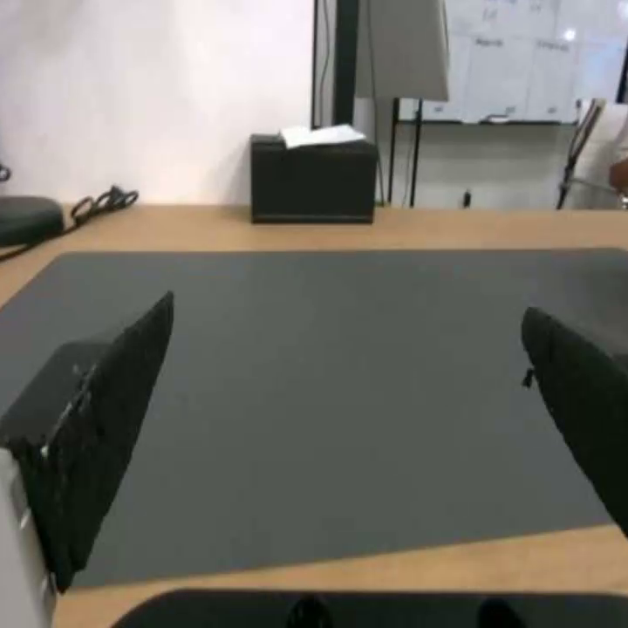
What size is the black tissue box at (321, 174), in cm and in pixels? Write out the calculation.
Physical size ≈ 19.6 cm
Endpoints: (249, 174), (376, 174)
Apparent size = 376 - 249 = 127 px
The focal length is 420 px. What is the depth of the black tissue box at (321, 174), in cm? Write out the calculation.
Distance from the camera = focal length * physical size / apparent size = 420 * 19.6 / 127 = 64.8 cm
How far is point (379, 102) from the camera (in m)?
2.632
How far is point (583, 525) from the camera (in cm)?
22.0
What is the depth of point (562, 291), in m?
0.482
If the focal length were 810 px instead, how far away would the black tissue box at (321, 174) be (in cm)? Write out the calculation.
Distance from the camera = focal length * physical size / apparent size = 810 * 19.6 / 127 = 125.0 cm
